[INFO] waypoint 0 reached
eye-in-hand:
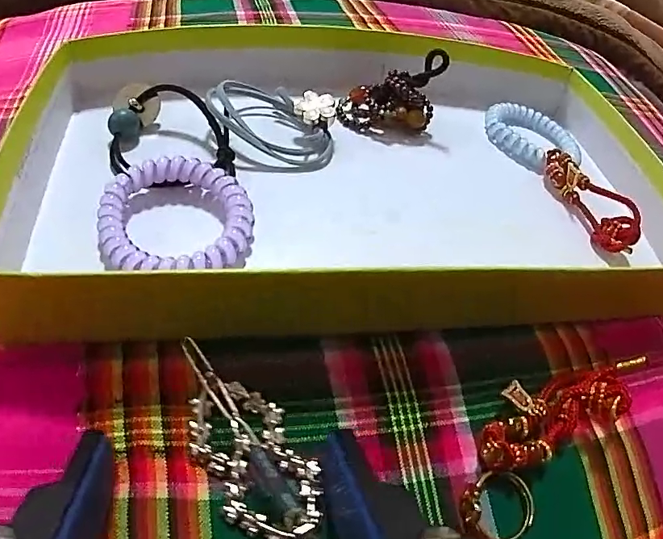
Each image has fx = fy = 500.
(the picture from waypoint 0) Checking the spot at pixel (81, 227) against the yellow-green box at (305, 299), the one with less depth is the yellow-green box at (305, 299).
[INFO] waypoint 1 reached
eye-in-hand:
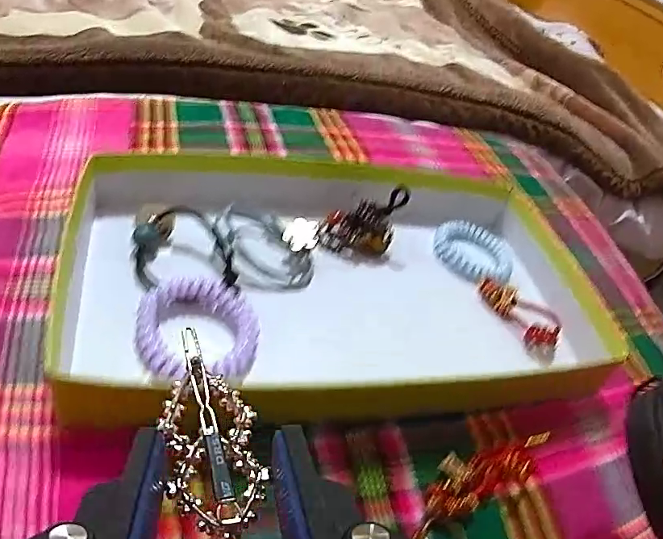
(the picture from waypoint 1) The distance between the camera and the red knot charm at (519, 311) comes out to 0.287 m.
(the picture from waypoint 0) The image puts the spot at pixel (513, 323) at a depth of 0.158 m.
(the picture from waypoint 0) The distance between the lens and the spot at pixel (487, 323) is 0.154 m.
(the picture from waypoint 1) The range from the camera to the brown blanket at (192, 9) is 0.803 m.
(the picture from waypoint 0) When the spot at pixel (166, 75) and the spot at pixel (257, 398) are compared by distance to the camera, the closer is the spot at pixel (257, 398).
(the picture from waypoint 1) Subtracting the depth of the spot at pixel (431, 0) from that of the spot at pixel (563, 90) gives -0.511 m.
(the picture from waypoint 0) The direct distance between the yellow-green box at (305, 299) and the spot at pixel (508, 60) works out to 0.203 m.
